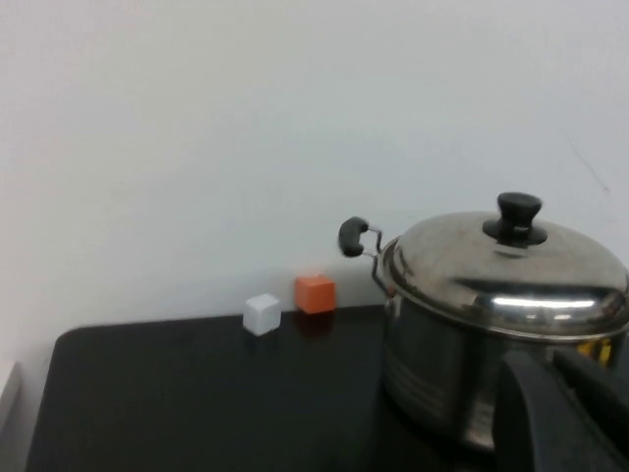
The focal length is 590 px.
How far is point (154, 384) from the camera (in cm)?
55.4
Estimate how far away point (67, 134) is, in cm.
56.6
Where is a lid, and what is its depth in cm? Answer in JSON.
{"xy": [506, 270], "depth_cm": 45.8}
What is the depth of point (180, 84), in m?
0.581
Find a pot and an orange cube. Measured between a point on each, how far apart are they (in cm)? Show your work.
Pot: pixel (442, 384), depth ≈ 48.4 cm
Orange cube: pixel (314, 293), depth ≈ 69.0 cm
Difference in the image plane ≈ 11.7 cm
Depth difference = 69.0 − 48.4 = 20.6 cm
Total distance = √(difference in the image plane² + depth difference²) = √(11.7² + 20.6²) = 23.7 cm
